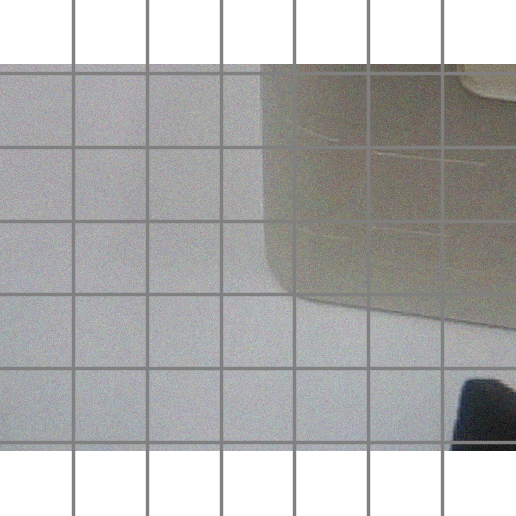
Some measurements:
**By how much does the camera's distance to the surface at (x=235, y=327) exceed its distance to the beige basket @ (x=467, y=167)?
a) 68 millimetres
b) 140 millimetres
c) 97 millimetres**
c) 97 millimetres

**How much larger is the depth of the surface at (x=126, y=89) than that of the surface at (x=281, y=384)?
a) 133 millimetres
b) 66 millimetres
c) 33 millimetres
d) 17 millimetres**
a) 133 millimetres

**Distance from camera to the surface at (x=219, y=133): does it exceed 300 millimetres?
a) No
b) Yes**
b) Yes

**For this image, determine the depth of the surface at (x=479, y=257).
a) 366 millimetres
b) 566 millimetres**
a) 366 millimetres

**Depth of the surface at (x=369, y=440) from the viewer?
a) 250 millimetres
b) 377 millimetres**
b) 377 millimetres

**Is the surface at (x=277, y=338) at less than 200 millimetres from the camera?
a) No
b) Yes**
a) No

